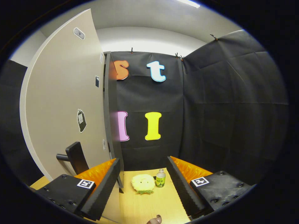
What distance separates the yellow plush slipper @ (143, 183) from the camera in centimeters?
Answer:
I'd say 49.3 cm.
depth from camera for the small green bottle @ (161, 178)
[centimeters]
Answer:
49.7 cm.
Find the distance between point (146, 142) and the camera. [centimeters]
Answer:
Close to 97.0 cm.
